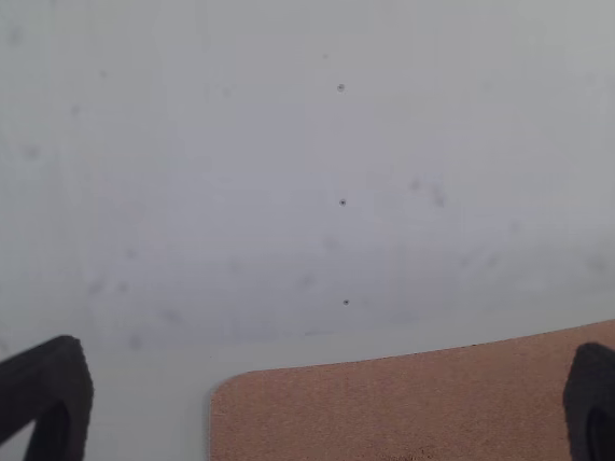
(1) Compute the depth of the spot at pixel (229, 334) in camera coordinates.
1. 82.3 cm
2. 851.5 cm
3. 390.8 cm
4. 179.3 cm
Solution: 1
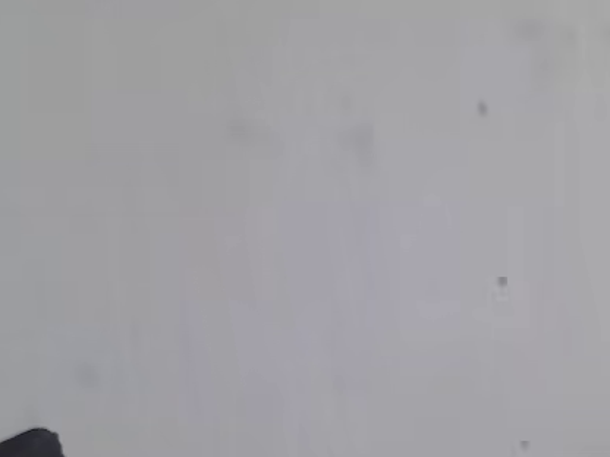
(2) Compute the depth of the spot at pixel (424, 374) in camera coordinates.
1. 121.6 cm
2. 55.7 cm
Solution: 2
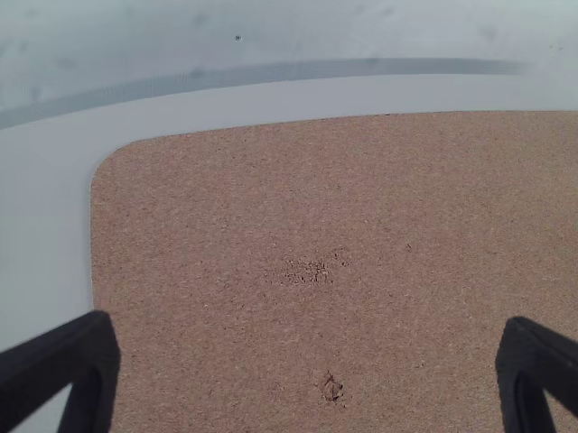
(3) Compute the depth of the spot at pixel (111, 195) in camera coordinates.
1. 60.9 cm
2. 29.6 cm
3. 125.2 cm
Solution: 2
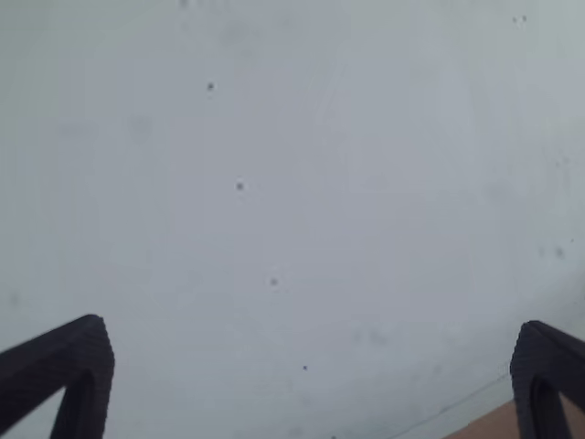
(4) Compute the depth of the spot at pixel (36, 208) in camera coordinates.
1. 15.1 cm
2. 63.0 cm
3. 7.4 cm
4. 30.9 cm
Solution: 2
